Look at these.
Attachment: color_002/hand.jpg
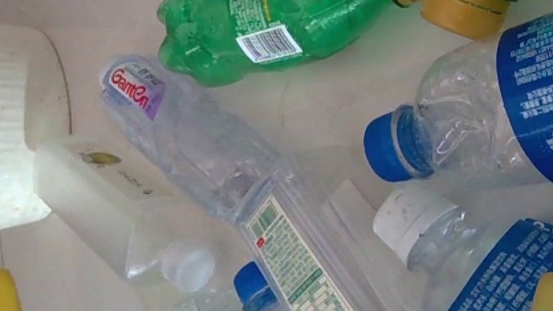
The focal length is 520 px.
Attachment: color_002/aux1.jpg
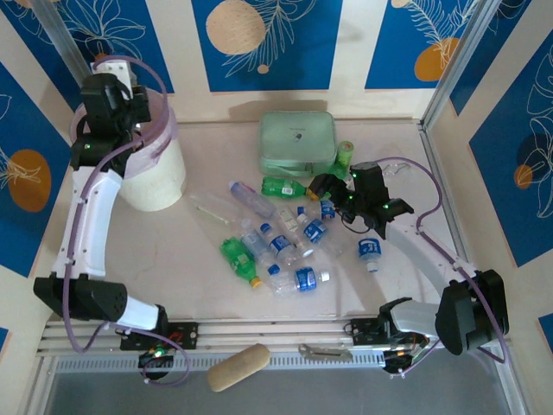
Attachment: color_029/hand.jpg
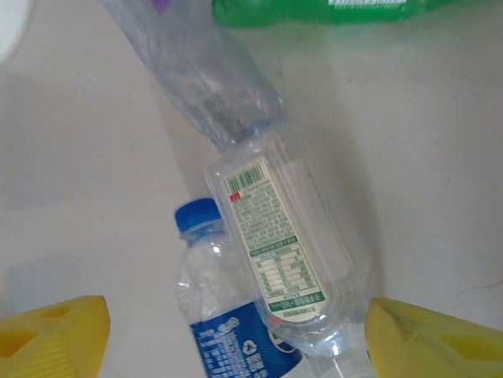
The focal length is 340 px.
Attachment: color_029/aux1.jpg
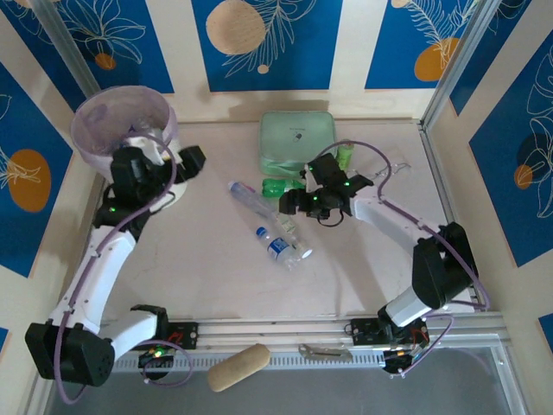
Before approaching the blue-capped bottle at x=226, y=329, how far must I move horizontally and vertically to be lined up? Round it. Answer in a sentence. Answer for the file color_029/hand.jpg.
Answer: In its own frame, the gripper should go toward the blue-capped bottle at x=226, y=329 by 0.01 m to the left and 0.07 m down.
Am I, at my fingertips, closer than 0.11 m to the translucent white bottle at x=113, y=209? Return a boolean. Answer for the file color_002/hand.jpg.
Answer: false
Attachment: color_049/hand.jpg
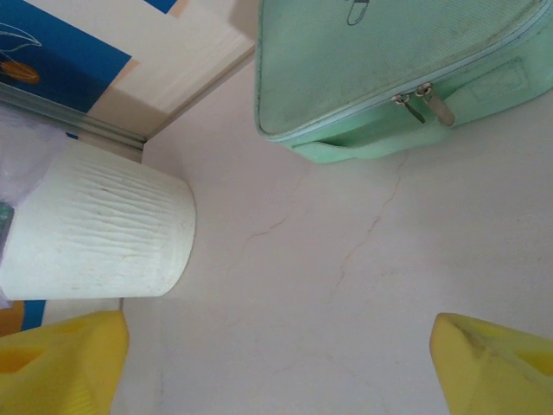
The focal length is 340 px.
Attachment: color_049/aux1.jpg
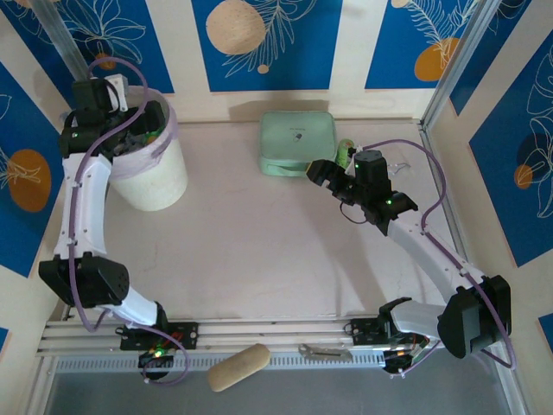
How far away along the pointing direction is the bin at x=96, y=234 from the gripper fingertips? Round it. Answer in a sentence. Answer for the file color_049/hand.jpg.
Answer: The approach depth from the fingertips to the bin at x=96, y=234 is about 0.31 m.
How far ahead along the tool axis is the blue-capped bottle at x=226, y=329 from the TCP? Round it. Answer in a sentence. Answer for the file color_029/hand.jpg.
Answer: The fingertips would draw even with the blue-capped bottle at x=226, y=329 after a forward move of 0.06 m.
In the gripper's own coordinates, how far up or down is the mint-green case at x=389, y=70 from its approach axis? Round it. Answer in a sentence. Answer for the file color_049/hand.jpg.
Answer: Seen from the wrist camera, the mint-green case at x=389, y=70 sits off the gripper axis vertically, at 0.05 m up.
